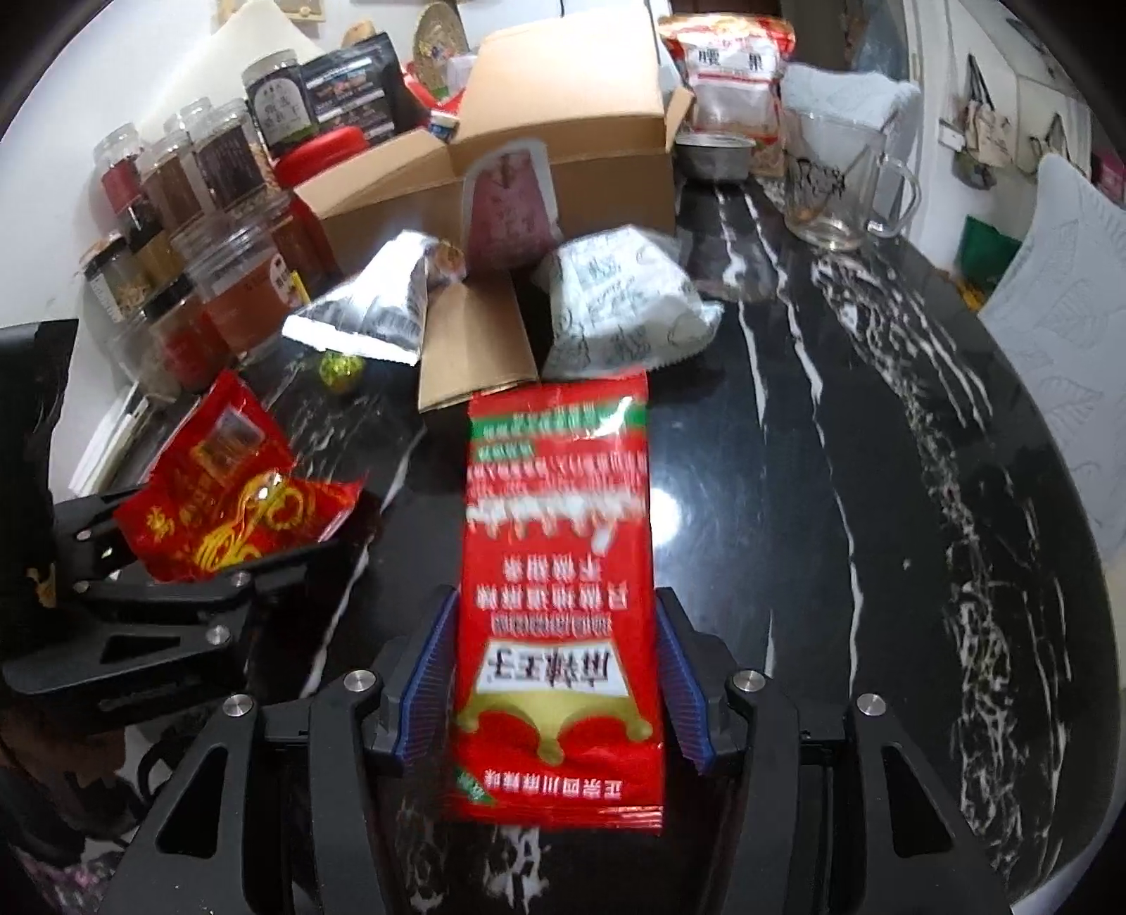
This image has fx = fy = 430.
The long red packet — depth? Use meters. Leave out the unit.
0.107
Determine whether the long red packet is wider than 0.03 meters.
yes
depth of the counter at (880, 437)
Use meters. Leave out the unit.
0.148
